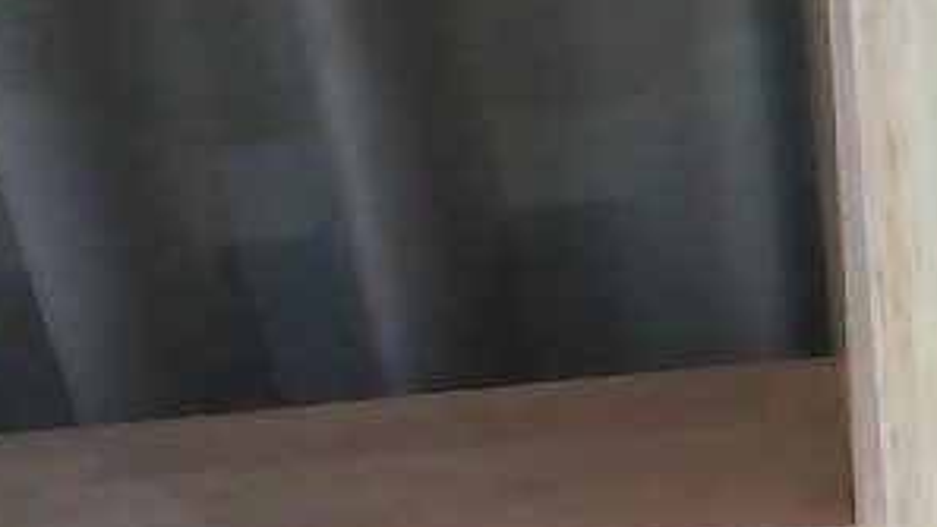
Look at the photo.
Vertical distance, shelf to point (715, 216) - 0.030 m.
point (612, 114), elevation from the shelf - 0.077 m.
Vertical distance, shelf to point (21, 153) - 0.090 m.
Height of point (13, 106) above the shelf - 0.109 m.
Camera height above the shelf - 0.241 m.
